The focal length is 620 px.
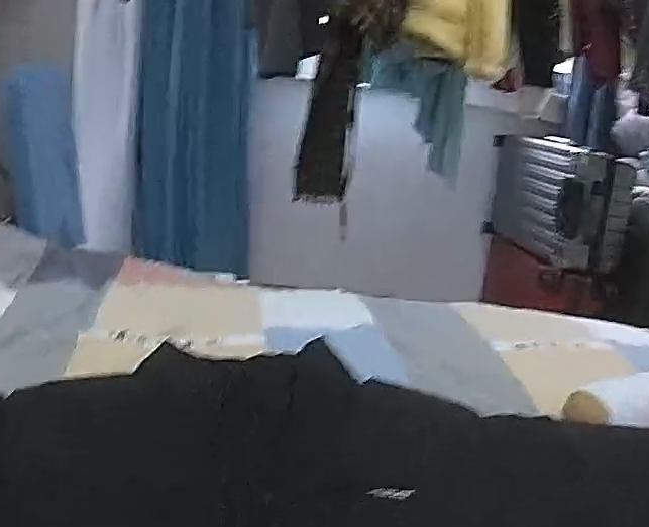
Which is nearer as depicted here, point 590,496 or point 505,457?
point 590,496

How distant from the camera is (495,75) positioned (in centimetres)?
131.1

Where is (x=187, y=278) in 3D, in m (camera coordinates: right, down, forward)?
(-0.225, 0.022, 1.010)

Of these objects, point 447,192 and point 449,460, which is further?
point 447,192

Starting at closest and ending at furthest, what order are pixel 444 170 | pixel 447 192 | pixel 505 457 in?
pixel 505 457
pixel 444 170
pixel 447 192

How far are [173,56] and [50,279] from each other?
4.563 ft

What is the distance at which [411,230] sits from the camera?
2536 mm

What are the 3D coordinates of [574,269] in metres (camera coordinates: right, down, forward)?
(0.840, -0.011, 1.982)

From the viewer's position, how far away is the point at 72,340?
72.9 centimetres

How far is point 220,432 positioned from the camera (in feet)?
1.709

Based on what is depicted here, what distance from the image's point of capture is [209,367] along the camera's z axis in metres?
0.625

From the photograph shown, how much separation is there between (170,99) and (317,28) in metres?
0.683

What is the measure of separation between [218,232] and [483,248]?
109.9 cm

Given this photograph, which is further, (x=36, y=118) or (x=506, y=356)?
(x=36, y=118)

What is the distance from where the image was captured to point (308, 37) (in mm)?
1674

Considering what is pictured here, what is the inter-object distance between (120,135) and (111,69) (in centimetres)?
26.4

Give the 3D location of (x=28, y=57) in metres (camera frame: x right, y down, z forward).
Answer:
(-0.692, -0.538, 1.345)

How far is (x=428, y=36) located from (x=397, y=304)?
679mm

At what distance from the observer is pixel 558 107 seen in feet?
7.786

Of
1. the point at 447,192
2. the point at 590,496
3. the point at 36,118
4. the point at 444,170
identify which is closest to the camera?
the point at 590,496

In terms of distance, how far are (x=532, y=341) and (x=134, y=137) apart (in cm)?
162.2

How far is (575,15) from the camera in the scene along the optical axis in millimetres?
1687

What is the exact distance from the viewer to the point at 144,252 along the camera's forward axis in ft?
7.394
